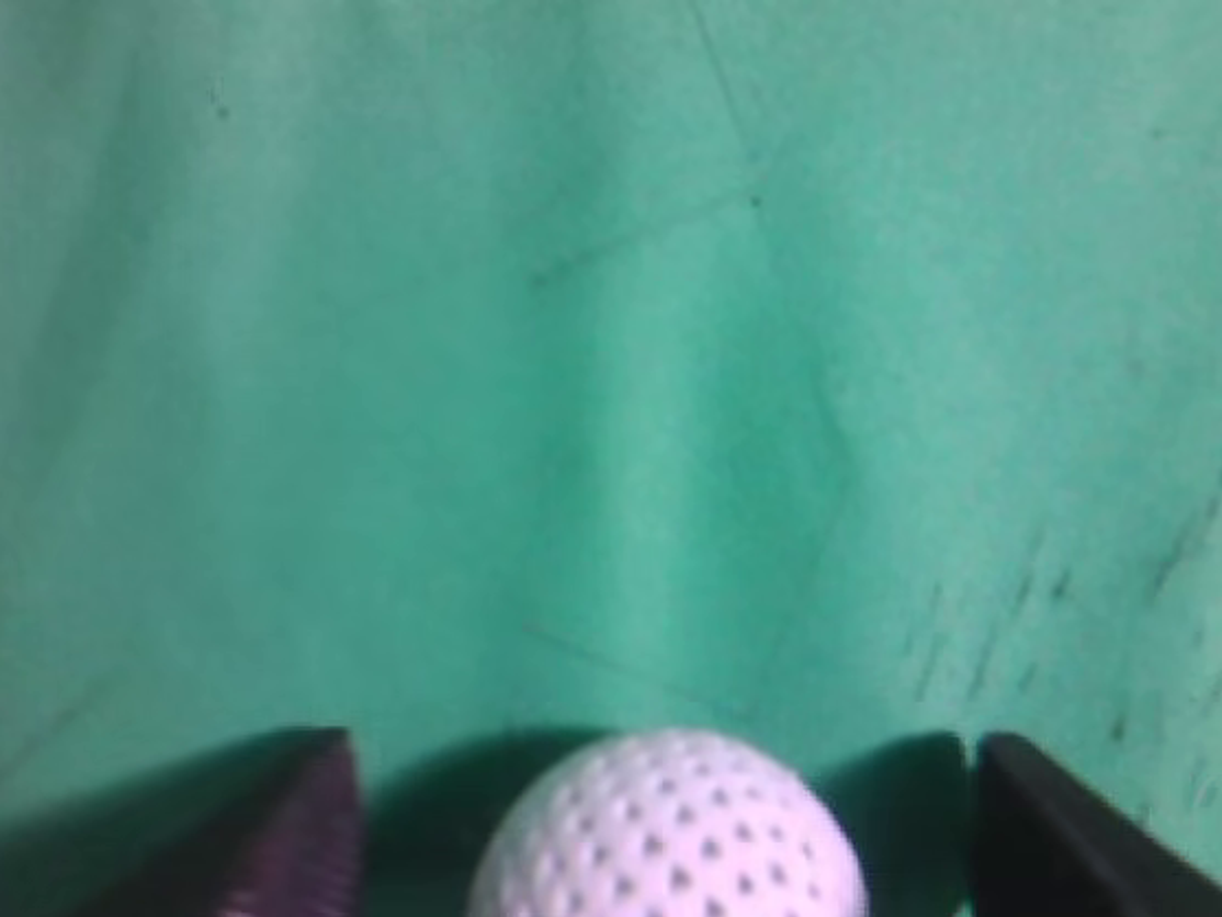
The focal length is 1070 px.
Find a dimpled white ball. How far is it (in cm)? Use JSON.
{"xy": [668, 896], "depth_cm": 9.6}
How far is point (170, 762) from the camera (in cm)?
13.1
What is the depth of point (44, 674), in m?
0.131
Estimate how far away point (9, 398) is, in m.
0.130
